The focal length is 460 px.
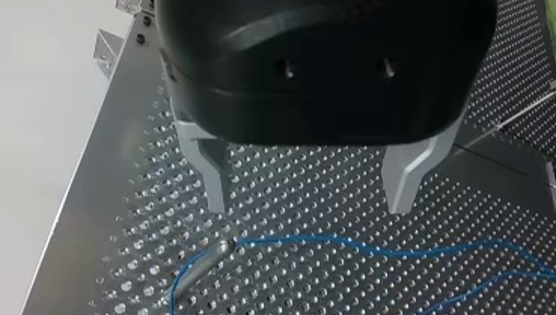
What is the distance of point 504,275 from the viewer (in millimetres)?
624

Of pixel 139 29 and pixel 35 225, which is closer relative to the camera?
pixel 35 225

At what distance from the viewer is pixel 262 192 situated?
20.18 inches

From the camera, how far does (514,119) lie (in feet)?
2.65

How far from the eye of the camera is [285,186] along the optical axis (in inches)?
20.90

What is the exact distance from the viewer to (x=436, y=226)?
0.61m

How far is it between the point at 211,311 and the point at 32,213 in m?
0.19

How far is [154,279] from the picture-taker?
0.42 metres

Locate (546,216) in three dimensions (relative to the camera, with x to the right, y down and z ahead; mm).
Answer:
(423, 93, 725)

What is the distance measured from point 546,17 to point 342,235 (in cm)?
84.7

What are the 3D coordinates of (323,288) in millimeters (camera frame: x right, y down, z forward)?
(49, 142, 490)

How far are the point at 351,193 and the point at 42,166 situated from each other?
34.5 cm

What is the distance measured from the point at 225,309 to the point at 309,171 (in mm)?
200

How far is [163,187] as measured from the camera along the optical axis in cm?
46.2

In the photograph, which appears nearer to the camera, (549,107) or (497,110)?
(497,110)

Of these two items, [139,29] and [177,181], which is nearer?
[177,181]

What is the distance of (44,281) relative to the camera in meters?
0.38
